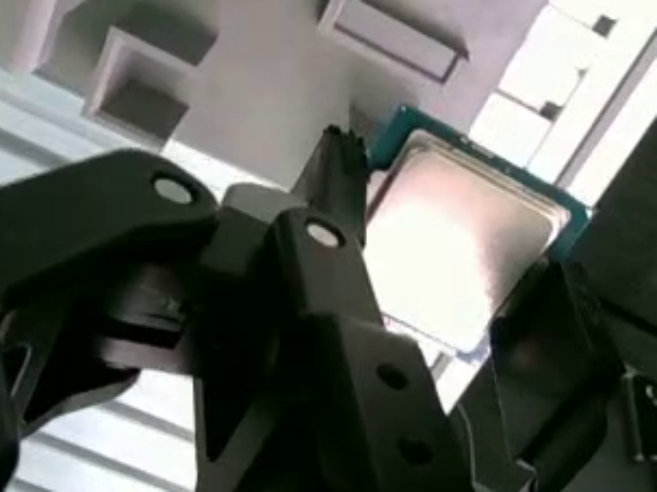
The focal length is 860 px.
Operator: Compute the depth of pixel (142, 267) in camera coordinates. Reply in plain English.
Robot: Somewhere near 105 millimetres.
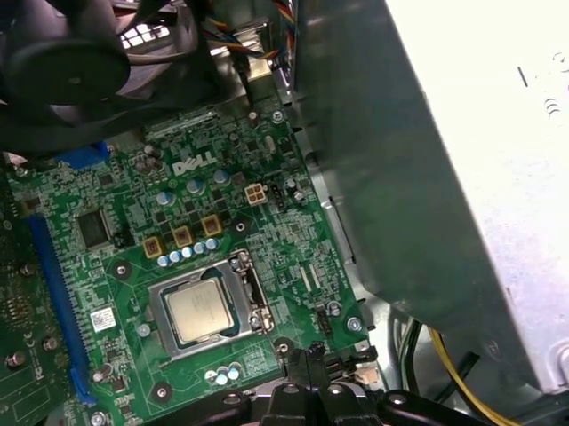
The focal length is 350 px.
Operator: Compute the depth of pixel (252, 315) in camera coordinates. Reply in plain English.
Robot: Somewhere near 204 millimetres.
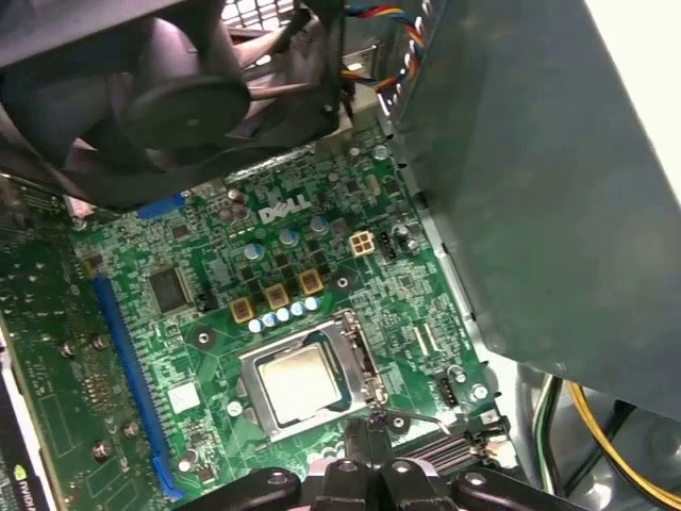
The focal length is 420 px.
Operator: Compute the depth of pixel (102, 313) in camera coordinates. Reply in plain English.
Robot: Somewhere near 199 millimetres.
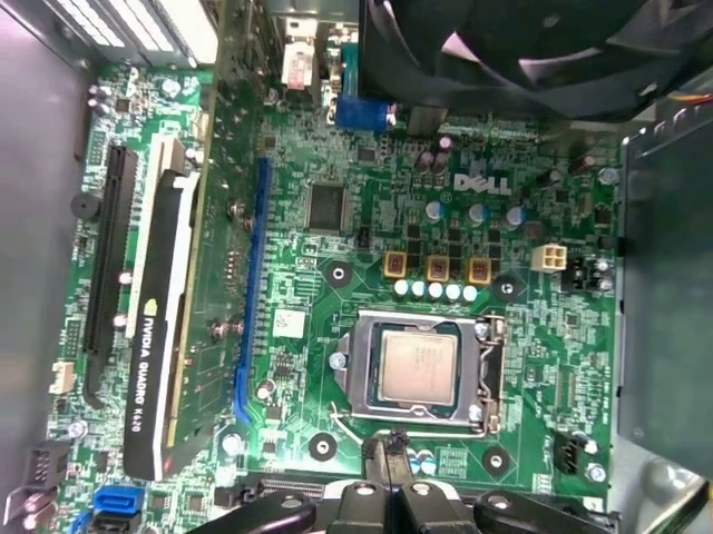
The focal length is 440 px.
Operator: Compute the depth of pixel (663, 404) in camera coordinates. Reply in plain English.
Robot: Somewhere near 175 millimetres.
